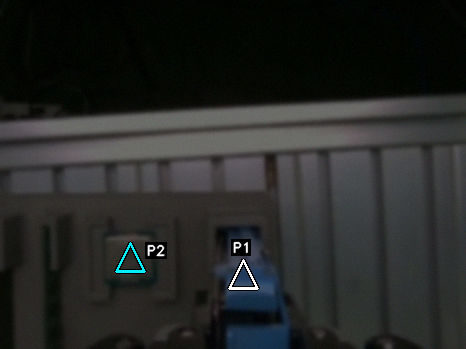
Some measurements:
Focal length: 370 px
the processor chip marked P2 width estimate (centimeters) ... 3.6
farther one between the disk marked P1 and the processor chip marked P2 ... processor chip
